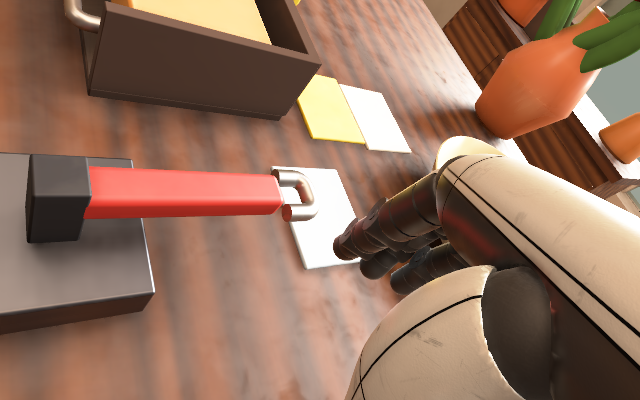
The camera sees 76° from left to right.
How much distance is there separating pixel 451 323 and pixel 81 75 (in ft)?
1.434

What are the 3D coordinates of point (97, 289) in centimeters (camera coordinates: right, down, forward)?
(-14.9, 6.0, 27.5)

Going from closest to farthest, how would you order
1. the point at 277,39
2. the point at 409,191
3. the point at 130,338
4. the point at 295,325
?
the point at 409,191 → the point at 130,338 → the point at 295,325 → the point at 277,39

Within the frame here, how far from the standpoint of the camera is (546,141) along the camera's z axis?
168.0cm

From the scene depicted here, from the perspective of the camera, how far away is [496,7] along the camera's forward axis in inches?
72.76

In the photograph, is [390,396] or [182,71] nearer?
[390,396]

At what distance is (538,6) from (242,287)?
202.0 cm

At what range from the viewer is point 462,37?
1.977 m

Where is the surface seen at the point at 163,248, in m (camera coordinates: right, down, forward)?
(-0.136, 0.042, 0.358)

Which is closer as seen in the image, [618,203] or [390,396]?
[390,396]

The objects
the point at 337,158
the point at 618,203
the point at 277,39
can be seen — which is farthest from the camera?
the point at 618,203

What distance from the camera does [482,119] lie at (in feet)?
2.904

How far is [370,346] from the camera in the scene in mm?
116

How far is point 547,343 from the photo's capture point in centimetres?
8.7

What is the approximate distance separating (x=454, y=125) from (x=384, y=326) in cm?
77.6

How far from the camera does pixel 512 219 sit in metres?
0.111

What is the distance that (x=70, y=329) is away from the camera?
28.9 centimetres

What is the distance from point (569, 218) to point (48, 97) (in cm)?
42.6

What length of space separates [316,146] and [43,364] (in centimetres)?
37.6

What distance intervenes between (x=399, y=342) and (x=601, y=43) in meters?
0.841

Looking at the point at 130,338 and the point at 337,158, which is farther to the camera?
the point at 337,158

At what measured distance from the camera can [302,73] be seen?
469mm

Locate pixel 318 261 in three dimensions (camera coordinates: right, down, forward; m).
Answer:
(-0.002, 0.065, 0.437)
